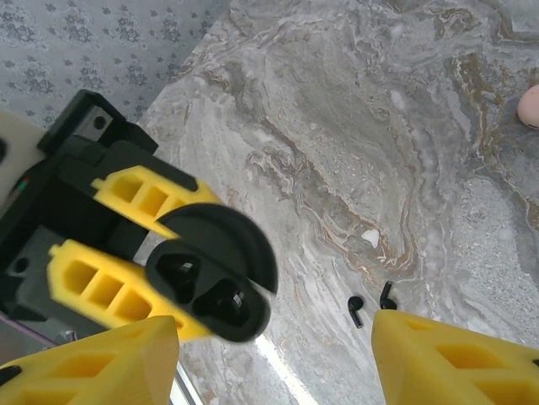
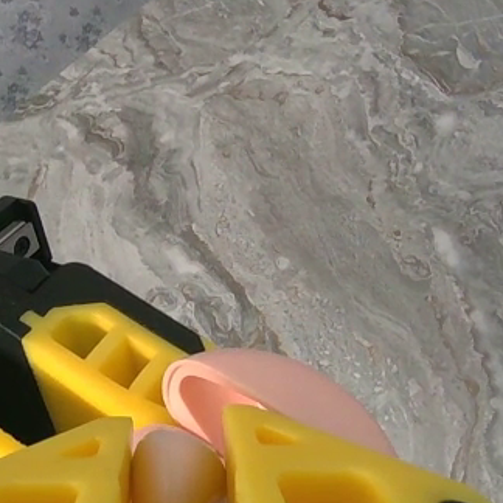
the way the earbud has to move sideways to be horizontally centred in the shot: right.
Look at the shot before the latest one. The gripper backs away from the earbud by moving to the left.
